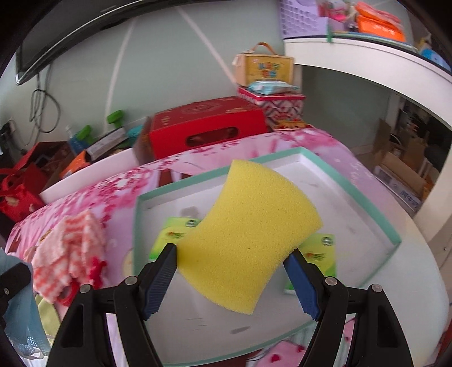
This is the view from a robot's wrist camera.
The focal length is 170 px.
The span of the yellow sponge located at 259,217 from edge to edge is 2.2 in.
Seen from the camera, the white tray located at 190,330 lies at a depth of 5.1 in.
